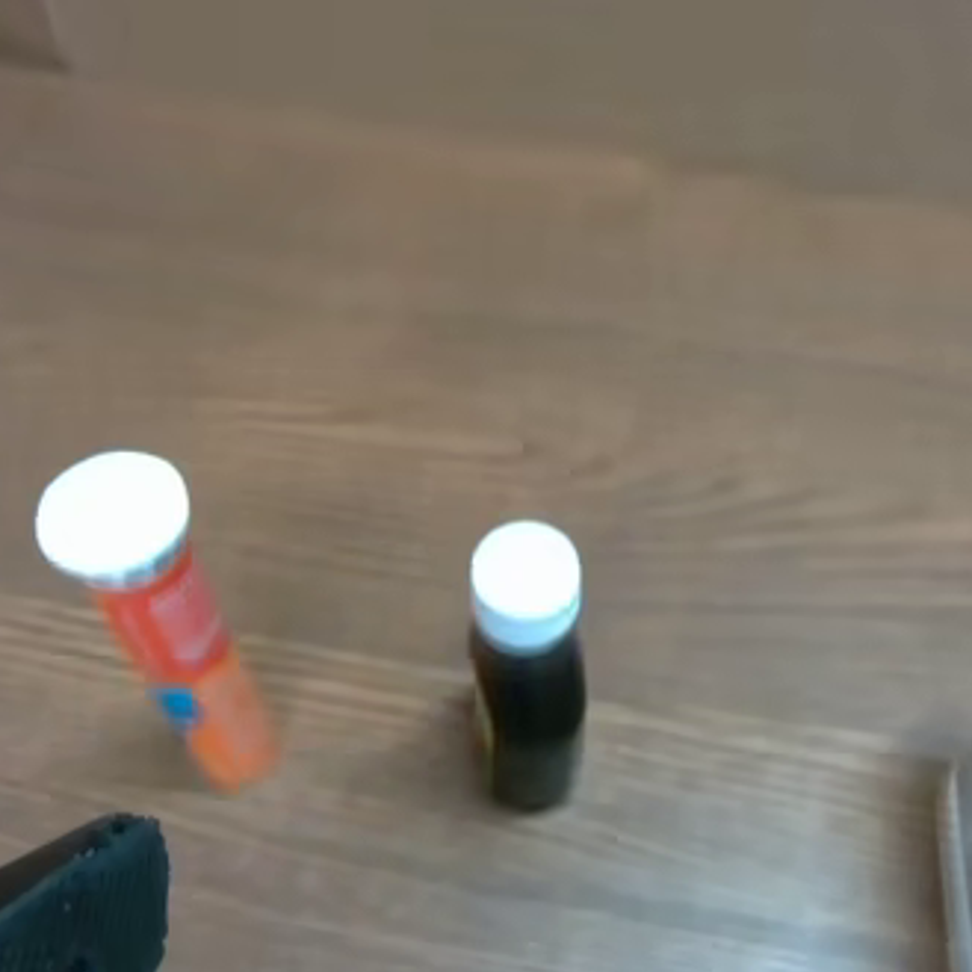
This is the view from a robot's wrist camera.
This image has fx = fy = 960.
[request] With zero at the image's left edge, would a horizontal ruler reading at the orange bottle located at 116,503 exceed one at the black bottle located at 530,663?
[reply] no
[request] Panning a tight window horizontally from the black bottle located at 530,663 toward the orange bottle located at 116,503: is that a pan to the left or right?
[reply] left
